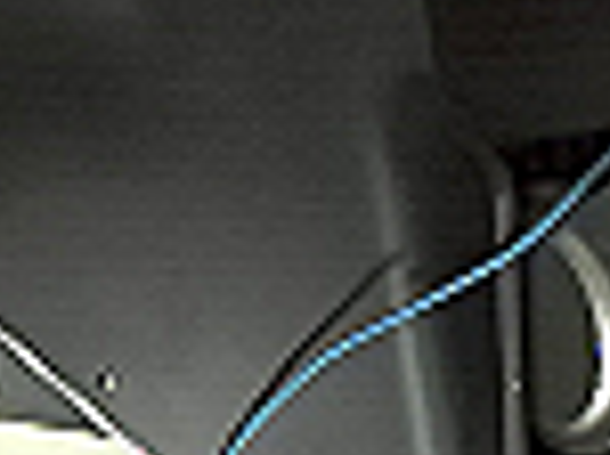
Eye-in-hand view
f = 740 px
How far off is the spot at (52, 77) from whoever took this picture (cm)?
about 30.7 centimetres
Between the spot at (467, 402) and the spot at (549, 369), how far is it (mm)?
about 44 millimetres
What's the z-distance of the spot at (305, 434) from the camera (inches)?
about 13.1 inches
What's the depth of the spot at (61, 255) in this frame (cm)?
about 30.7 centimetres
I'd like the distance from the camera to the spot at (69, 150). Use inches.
about 12.2 inches
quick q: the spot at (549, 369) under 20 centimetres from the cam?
nope
